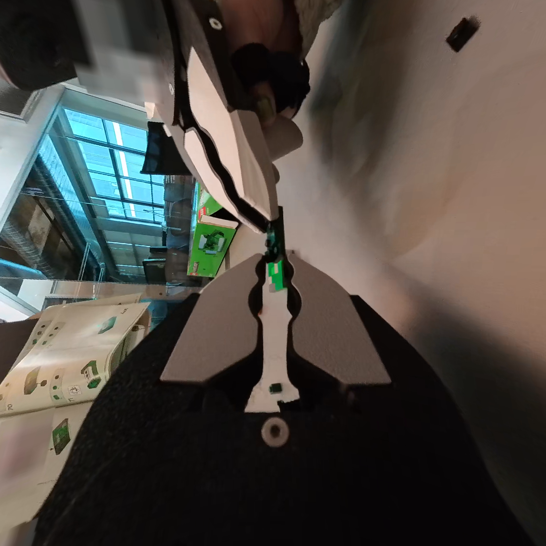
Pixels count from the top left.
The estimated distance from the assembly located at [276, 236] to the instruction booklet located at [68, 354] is forty-three centimetres.
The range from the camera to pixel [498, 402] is eight centimetres.
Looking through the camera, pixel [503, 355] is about eight centimetres away.
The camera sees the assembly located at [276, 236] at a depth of thirteen centimetres.
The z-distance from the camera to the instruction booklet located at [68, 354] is thirty-six centimetres.
